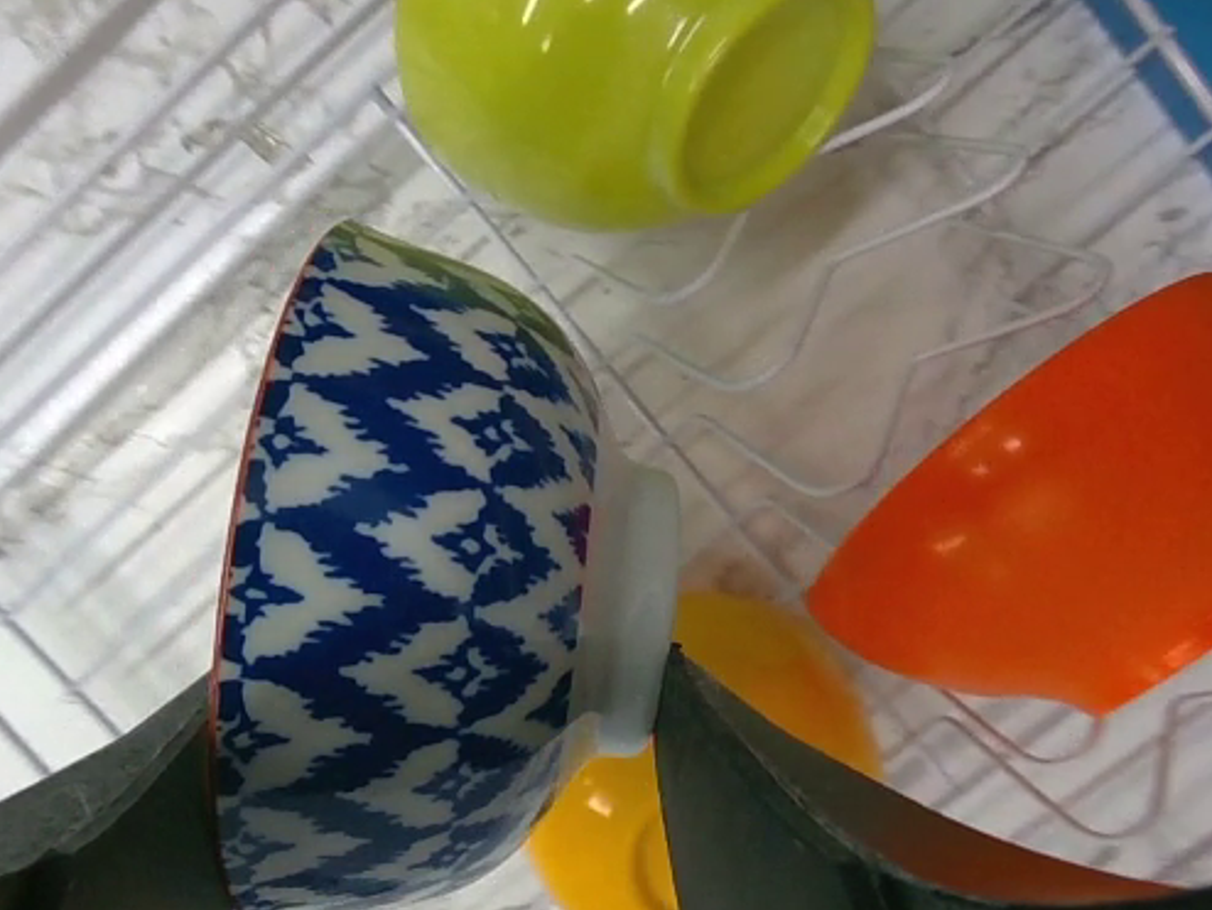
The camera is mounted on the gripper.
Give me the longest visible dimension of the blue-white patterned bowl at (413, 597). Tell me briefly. Roughly 9.0cm at its longest.
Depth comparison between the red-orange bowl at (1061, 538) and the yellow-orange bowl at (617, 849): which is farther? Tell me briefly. The yellow-orange bowl is deeper.
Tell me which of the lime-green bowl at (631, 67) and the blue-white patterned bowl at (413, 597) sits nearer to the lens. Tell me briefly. The blue-white patterned bowl is closest.
